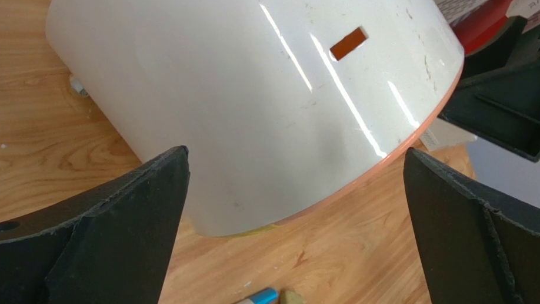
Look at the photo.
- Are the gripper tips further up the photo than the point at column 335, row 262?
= yes
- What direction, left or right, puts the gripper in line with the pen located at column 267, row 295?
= left
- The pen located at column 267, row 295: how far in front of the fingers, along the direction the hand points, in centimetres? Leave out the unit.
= 1.9
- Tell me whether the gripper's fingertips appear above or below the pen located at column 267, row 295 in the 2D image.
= above
